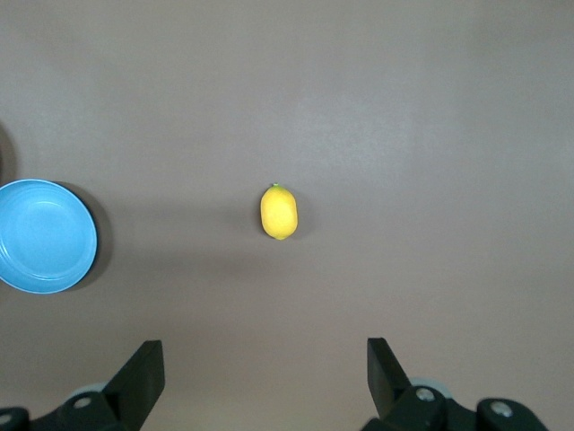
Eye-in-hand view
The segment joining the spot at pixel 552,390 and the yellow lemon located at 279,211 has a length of 63.1 cm.
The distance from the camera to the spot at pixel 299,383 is 65.3 cm.
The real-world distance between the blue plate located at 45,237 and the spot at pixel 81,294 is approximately 11.8 cm.
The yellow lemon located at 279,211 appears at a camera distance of 55.1 cm.
